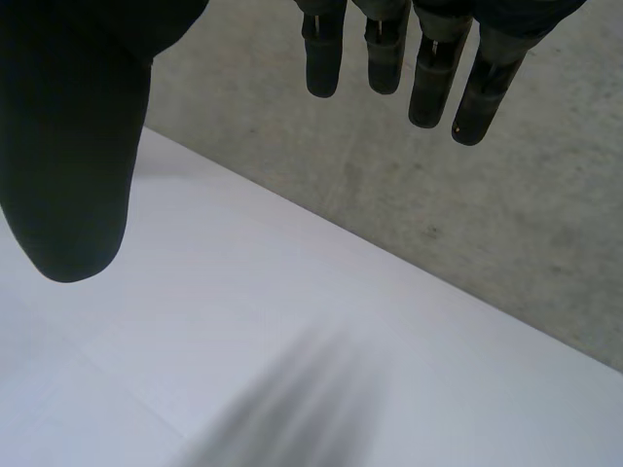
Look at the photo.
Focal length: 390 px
Please determine whether the spot at (208, 372) is closer to the camera than the spot at (545, 282). Reply YES or NO.
YES
Please determine whether the spot at (182, 224) is closer to the camera than the spot at (246, 372). Reply YES or NO.
NO
Please determine whether the spot at (288, 359) is closer to the camera than the spot at (194, 100). Reply YES or NO.
YES
What depth would a depth sensor at the camera report for the spot at (252, 291)? Report lengths in cm.
~55.5 cm
what is distance between the spot at (246, 372) and the spot at (182, 224)
Report lengths in cm.
~29.9 cm
How far apart, point to point, are the spot at (545, 282) and the spot at (208, 372)? Report lengths in cm.
~54.8 cm
